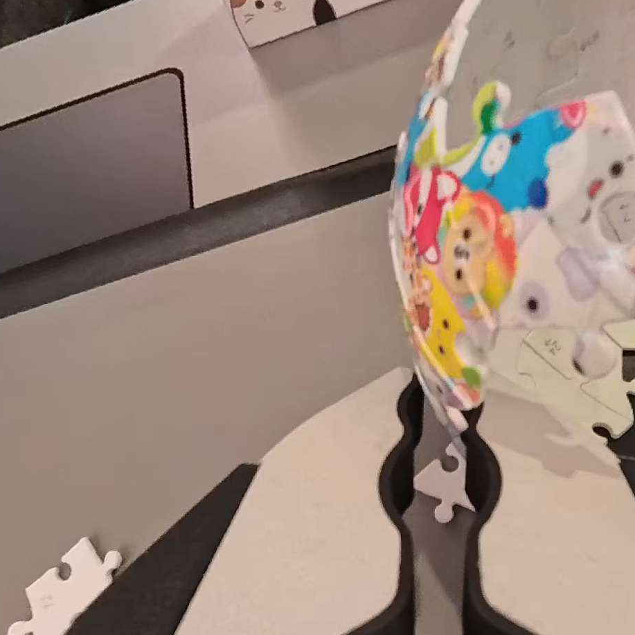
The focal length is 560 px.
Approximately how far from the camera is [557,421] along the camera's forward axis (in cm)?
9.5

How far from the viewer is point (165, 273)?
0.253m

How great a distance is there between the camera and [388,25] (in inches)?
11.08

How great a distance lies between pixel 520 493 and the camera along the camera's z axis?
0.080 metres

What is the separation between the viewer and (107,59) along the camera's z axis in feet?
1.125

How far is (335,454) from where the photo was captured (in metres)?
0.096

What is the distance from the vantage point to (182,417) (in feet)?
0.701

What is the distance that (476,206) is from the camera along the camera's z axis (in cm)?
7.8

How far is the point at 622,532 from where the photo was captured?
2.70 inches
